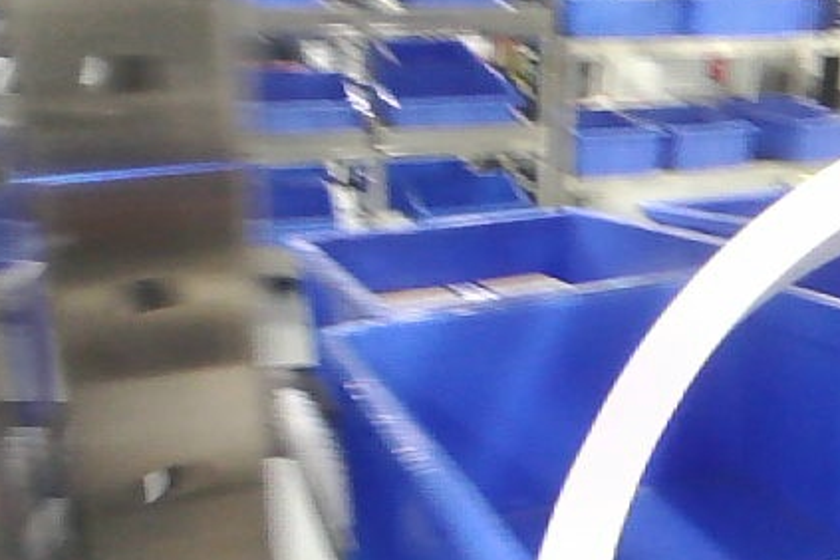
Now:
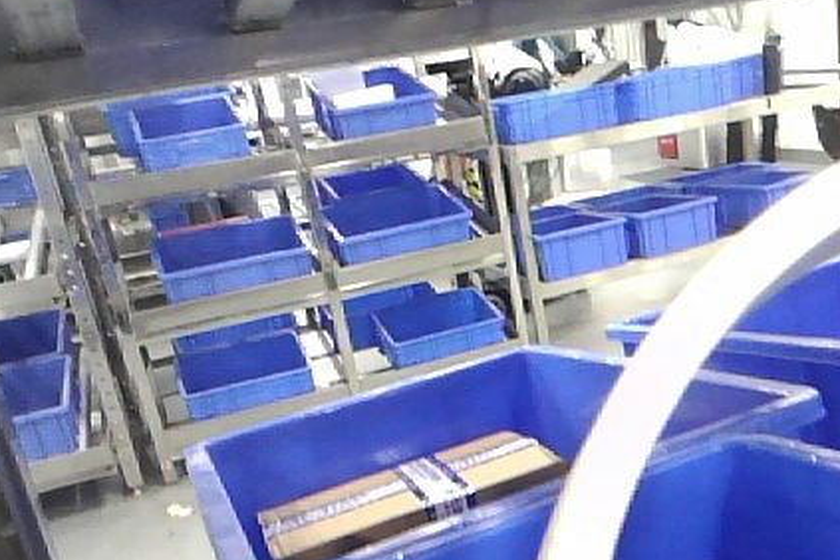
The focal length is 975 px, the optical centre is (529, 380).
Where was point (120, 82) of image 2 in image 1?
out of view
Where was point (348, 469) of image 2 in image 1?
[409, 280]
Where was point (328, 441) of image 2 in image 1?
[396, 254]
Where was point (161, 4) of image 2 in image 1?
out of view
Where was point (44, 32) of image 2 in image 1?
out of view
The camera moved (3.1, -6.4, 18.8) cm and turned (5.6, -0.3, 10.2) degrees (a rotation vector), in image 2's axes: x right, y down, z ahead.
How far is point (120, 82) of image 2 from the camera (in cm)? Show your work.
Same point in image 1: out of view, so can't triangulate
Depth ≈ 73.6 cm
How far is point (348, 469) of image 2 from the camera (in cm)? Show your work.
Same point in image 1: (409, 280)
Lens distortion: small
With the camera's turn undone = (409, 280) rotated by (-5.6, 0.3, -10.2) degrees = (407, 397)
Parallax in y = 397 − 469 = -72 px
Pixels from centre = 397 − 380 = 17 px
Depth = (focal length × move down − pixels from centre × move ahead) / parallax = (975 × (-6.4) − 17 × 18.8) / (-72) = (-6240 − 319.6) / (-72) = -6559.6 / (-72) = 91.1 cm
